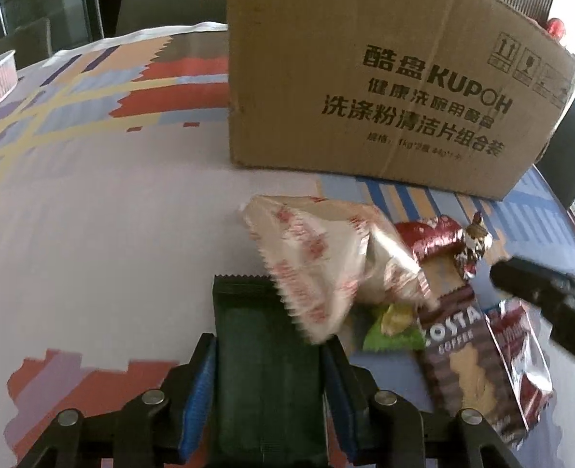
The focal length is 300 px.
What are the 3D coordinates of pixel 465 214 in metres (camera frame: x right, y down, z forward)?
(0.138, -0.019, 0.201)

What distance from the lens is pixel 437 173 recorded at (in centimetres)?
19.3

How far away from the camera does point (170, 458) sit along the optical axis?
5.4cm

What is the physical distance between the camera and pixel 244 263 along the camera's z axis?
0.499 feet

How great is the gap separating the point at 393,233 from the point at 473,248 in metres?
0.08

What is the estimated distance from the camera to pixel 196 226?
16.3cm

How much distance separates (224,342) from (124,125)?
0.21m

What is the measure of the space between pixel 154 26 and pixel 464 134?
710mm

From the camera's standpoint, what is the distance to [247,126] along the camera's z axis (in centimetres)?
16.4

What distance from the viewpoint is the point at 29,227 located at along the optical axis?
150 mm

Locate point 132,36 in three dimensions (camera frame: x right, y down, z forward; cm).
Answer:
(-29.9, -41.4, 44.3)

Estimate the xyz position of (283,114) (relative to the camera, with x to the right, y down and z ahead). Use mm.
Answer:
(-2, -67, 159)

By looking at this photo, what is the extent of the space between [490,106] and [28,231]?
31.4 cm

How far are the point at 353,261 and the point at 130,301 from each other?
0.11 m

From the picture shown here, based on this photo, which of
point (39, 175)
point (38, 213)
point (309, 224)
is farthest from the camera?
point (39, 175)

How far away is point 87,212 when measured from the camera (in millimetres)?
162

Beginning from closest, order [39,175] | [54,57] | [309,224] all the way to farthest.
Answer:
[309,224]
[39,175]
[54,57]

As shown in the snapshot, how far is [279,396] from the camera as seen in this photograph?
100 mm

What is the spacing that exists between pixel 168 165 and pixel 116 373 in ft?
0.46

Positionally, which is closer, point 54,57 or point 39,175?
point 39,175

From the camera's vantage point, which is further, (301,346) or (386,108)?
(386,108)

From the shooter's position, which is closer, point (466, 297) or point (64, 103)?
point (466, 297)

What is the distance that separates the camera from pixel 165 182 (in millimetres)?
182
